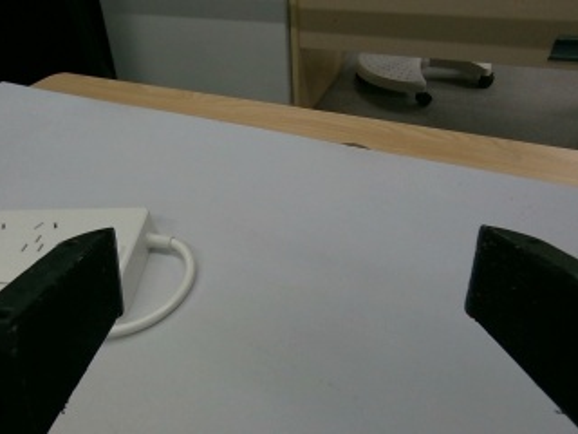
Depth reading at the point at column 363, row 198?
Looking through the camera, the point at column 363, row 198 is about 33.7 cm away.
distance from the point at column 2, row 127 to the point at column 177, row 349?
The straight-line distance between the point at column 2, row 127 and the point at column 177, row 349 is 42.0 cm.
How far is the point at column 416, row 149 from me, looking through this camera?
From where the picture was taken, the point at column 416, row 149 is about 42.4 cm away.
Depth estimate for the point at column 177, row 349, please.
Looking through the camera, the point at column 177, row 349 is about 23.5 cm away.
Looking at this photo, what's the depth of the point at column 559, row 18?
The camera depth at the point at column 559, row 18 is 108.8 cm.
I need the actual distance from the point at column 416, row 149 to the point at column 559, row 18, not the on-screen one.
Taking depth into account, the point at column 416, row 149 and the point at column 559, row 18 are 98.9 cm apart.
am i right that the point at column 2, row 127 is further from camera than the point at column 307, row 62
(Y/N)
N.
